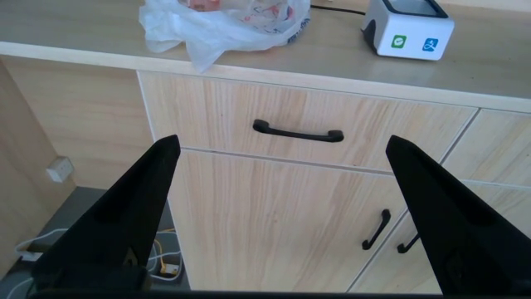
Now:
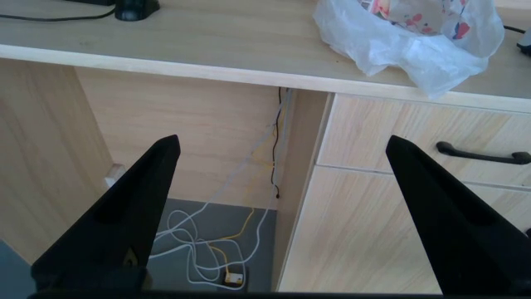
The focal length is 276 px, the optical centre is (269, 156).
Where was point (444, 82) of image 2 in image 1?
[207, 55]
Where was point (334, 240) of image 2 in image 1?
[212, 224]
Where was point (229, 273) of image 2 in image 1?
[164, 264]
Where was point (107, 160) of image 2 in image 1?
[49, 152]
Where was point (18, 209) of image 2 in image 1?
out of view
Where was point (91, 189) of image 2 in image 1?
[28, 180]
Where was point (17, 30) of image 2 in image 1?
out of view
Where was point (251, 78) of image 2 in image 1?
[51, 55]
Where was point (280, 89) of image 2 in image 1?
hidden
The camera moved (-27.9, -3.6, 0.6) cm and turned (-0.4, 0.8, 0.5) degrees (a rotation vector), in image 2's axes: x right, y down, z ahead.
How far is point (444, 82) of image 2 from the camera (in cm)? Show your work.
Same point in image 1: (207, 55)
Lens distortion: small
With the camera's turn undone = (207, 55) rotated by (0.4, -0.8, -0.5) degrees = (202, 53)
Disparity in x = 202 - 444 = -242 px
Pixels from centre = 202 - 269 = -67 px
Depth = (focal length * move right - pixels from centre * move ahead) / disparity = (276 * (-27.9) - (-67) * 0.6) / (-242) = (-7700.4 - (-40.2)) / (-242) = -7660.2 / (-242) = 31.7 cm
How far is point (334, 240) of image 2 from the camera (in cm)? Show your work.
Same point in image 1: (212, 224)
Lens distortion: small
With the camera's turn undone = (212, 224) rotated by (0.4, -0.8, -0.5) degrees = (209, 223)
Disparity in x = 209 - 334 = -125 px
Pixels from centre = 209 - 269 = -60 px
Depth = (focal length * move right - pixels from centre * move ahead) / disparity = (276 * (-27.9) - (-60) * 0.6) / (-125) = (-7700.4 - (-36)) / (-125) = -7664.4 / (-125) = 61.3 cm
